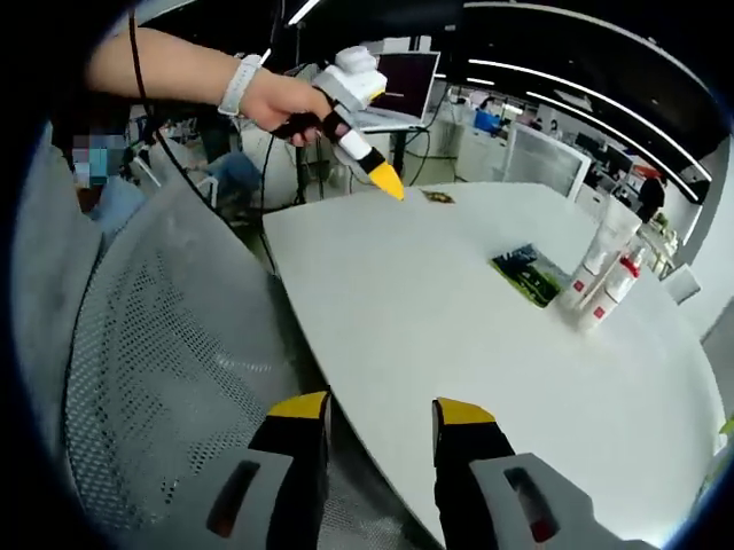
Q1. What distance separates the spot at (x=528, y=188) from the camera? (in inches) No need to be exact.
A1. 29 in

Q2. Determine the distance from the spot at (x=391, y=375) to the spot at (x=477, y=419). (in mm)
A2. 137 mm

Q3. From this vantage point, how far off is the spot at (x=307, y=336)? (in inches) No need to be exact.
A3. 9 in

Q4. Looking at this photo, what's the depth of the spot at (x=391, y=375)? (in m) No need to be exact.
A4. 0.21 m

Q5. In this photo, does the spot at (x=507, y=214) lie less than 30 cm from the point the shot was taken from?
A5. no

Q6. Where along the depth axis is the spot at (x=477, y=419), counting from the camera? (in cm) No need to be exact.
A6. 8 cm

